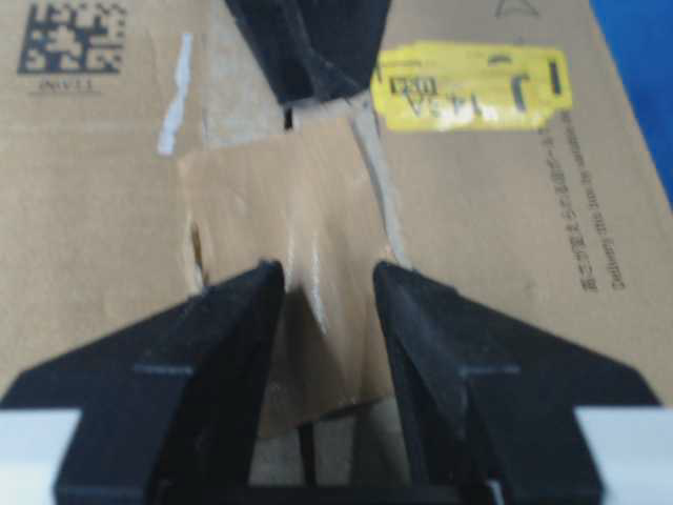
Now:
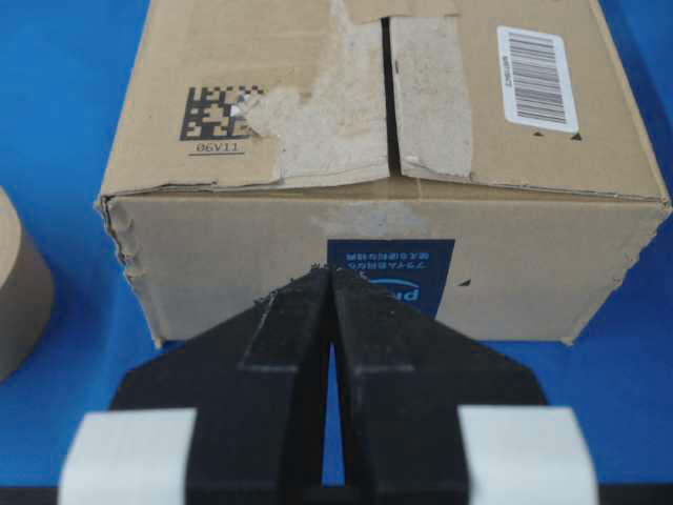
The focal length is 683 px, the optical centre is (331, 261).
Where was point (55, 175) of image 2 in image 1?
out of view
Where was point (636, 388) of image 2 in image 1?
out of view
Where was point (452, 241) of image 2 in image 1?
out of view
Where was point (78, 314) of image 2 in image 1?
out of view
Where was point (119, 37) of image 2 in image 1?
out of view
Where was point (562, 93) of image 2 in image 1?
out of view
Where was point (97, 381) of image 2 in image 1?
out of view
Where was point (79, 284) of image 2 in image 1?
out of view
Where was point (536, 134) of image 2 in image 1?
out of view
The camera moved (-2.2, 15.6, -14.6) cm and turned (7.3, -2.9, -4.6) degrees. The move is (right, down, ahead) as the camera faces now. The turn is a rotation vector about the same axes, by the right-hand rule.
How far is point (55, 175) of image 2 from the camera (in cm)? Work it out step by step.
Match in image 1: out of view, so can't triangulate
Estimated depth ≈ 38.4 cm
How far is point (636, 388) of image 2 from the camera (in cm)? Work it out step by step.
Match in image 1: out of view, so can't triangulate
Estimated depth ≈ 30.9 cm
